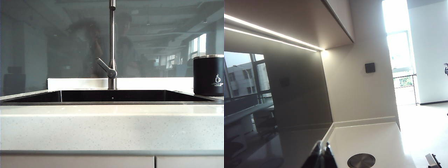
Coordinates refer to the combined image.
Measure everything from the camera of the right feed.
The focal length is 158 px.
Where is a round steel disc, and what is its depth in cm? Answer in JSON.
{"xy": [361, 160], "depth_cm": 96.2}
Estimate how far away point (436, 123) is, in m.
2.881
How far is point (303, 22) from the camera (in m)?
0.673
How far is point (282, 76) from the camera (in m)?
0.841
